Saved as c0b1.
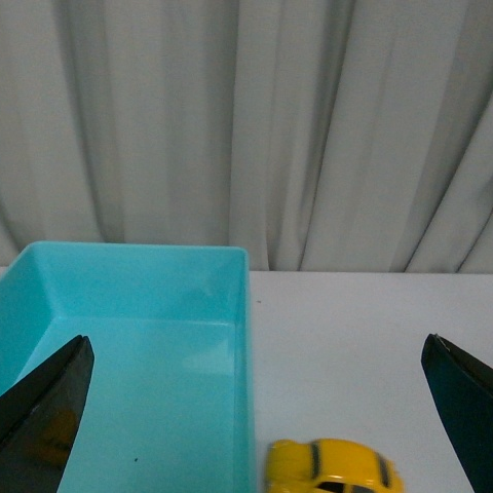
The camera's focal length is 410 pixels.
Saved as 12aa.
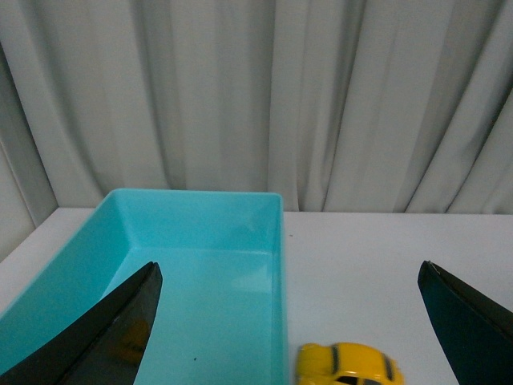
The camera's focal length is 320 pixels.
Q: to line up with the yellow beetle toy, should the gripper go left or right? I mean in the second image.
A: right
